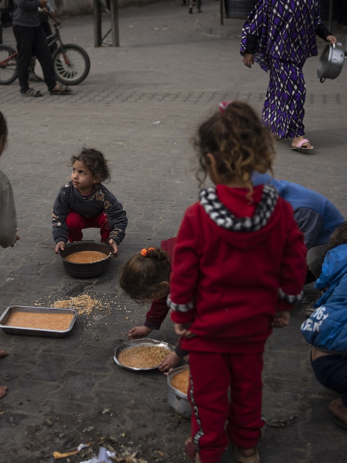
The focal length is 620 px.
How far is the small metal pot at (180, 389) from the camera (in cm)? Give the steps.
Edges: (183, 365), (186, 418)
Real span: about 26.6 cm
Span in pixels = sqrt((186 - 183)^2 + (418 - 365)^2) = 53 px
Depth = focal length * real span / span in pixels = 620 * 26.6 / 53 = 311.2 cm
